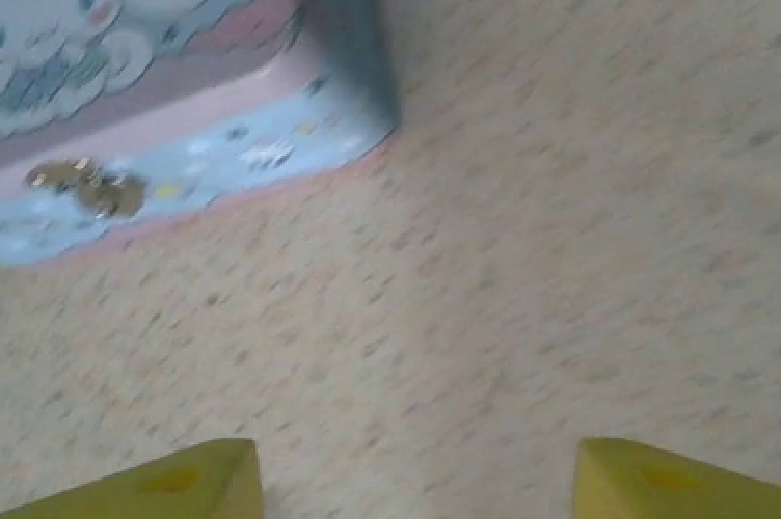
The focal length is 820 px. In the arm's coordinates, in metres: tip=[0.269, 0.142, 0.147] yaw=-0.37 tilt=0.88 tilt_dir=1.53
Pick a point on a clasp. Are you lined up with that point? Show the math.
Clasp: at (86, 187)
Going straight down, the gripper lands at: (608, 480)
Gap right in the picture ≈ -0.140 m
Gap up in the picture ≈ 0.084 m
Picture right, in the arm's axes = (cos(yaw), sin(yaw)) = (cos(-0.37), sin(-0.37)) = (0.932, -0.362)
Picture up, in the arm's axes = (-sin(yaw), cos(yaw)) = (0.362, 0.932)
Move = gap right · picture right + gap up · picture up = -0.140 · (0.932, -0.362) + 0.084 · (0.362, 0.932) = (-0.100, 0.129) m
Target = tip + move = (0.269, 0.142) + (-0.100, 0.129) = (0.169, 0.271) m
Length of the move = √((-0.100)² + 0.129²) = 0.163 m
Lined up (within 0.02 m)? 0.163 ≥ 0.02, so no
